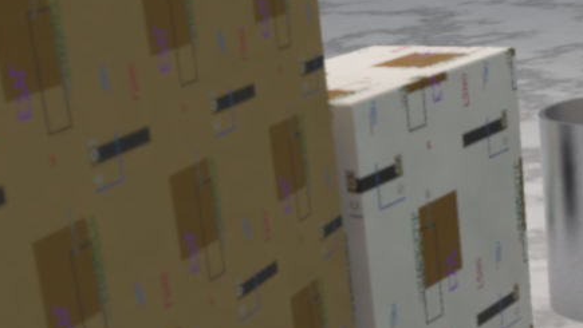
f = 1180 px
sensor-to-surface at (493,174) distance (m) = 0.426
the surface at (224,301) distance from lens (m) = 0.307
estimated depth of the surface at (44,308) (m) = 0.245
the surface at (358,146) z-depth (m) = 0.364
the surface at (93,221) vs the surface at (256,221) farther = surface at (256,221)
the surface at (224,301)–the surface at (531,204) distance (m) = 0.550
the surface at (93,221) → the surface at (256,221) length (m) = 0.071
